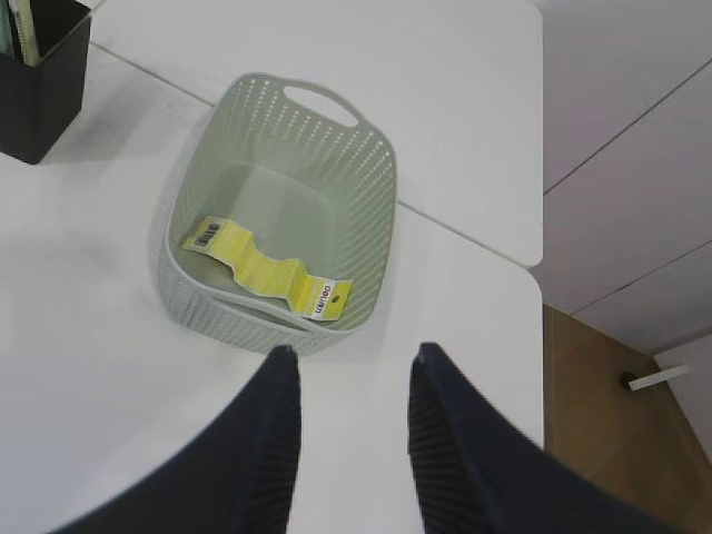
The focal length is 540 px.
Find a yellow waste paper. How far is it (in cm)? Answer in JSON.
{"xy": [315, 297], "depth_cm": 45.0}
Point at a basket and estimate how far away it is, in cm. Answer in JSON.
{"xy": [305, 178], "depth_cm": 51.5}
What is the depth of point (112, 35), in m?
0.511
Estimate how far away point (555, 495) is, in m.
0.066
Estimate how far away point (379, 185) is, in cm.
47.2
